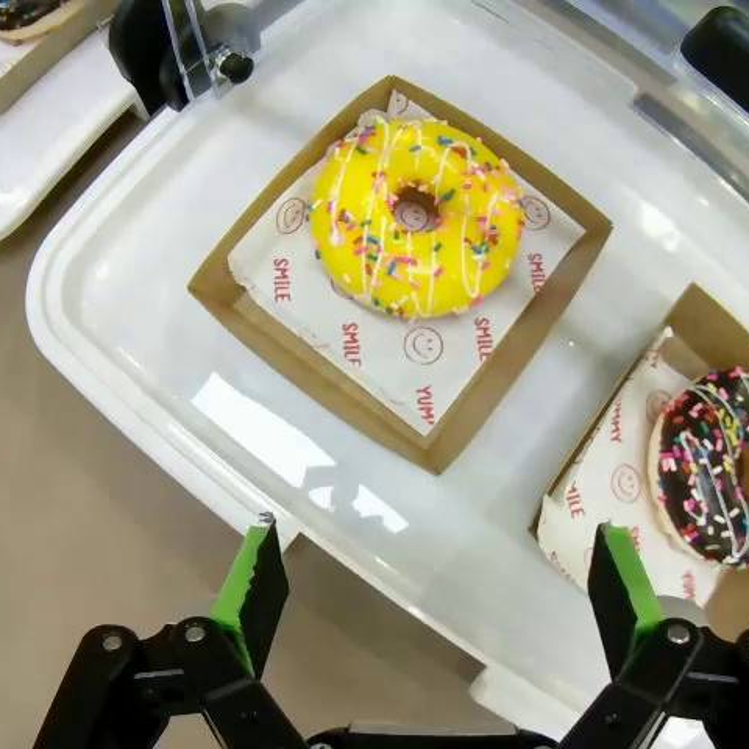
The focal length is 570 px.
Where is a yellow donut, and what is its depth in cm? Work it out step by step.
Position in the image: (437, 272)
Opposite edges: (324, 173), (510, 266)
Size in pixels = sqrt((510 - 324)^2 + (266 - 173)^2) = 208 px
Real size: about 8.9 cm
Depth = focal length * real size / size in pixels = 570 * 8.9 / 208 = 24.4 cm
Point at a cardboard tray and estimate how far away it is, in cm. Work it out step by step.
Position in the image: (216, 289)
Opposite edges: (281, 171), (530, 358)
Size in pixels = sqrt((530 - 281)^2 + (358 - 171)^2) = 311 px
Real size: about 13.5 cm
Depth = focal length * real size / size in pixels = 570 * 13.5 / 311 = 24.7 cm
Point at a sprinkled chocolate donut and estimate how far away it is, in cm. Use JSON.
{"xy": [729, 448], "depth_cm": 22.4}
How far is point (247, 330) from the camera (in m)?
0.235
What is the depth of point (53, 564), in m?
0.225
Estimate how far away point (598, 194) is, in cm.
27.9
